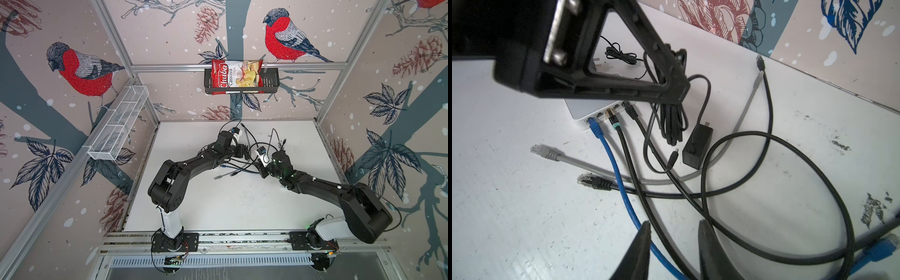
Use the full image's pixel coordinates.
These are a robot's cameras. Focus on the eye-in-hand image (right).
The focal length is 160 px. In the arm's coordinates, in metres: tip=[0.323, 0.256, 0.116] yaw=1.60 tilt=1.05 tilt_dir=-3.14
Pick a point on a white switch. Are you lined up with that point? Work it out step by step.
White switch: at (583, 113)
Where the gripper would land, going straight down: (668, 237)
Gap right in the image ≈ -0.136 m
Gap up in the image ≈ 0.154 m
Image right, in the arm's axes = (cos(yaw), sin(yaw)) = (cos(1.60), sin(1.60)) = (-0.029, 1.000)
Image up, in the arm's axes = (-sin(yaw), cos(yaw)) = (-1.000, -0.029)
Move = gap right * image right + gap up * image up = -0.136 * (-0.029, 1.000) + 0.154 * (-1.000, -0.029) = (-0.150, -0.140) m
Target = tip + move = (0.323, 0.256) + (-0.150, -0.140) = (0.173, 0.116) m
Length of the move = sqrt((-0.150)^2 + (-0.140)^2) = 0.205 m
Lined up (within 0.02 m)? 0.205 >= 0.02, so no
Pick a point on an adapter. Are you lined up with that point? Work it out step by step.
Adapter: at (696, 145)
Where the gripper would land, going straight down: (668, 237)
Gap right in the image ≈ 0.034 m
Gap up in the image ≈ 0.098 m
Image right, in the arm's axes = (cos(yaw), sin(yaw)) = (cos(1.60), sin(1.60)) = (-0.029, 1.000)
Image up, in the arm's axes = (-sin(yaw), cos(yaw)) = (-1.000, -0.029)
Move = gap right * image right + gap up * image up = 0.034 * (-0.029, 1.000) + 0.098 * (-1.000, -0.029) = (-0.099, 0.031) m
Target = tip + move = (0.323, 0.256) + (-0.099, 0.031) = (0.224, 0.287) m
Length of the move = sqrt((-0.099)^2 + 0.031^2) = 0.104 m
Lined up (within 0.02 m)? 0.104 >= 0.02, so no
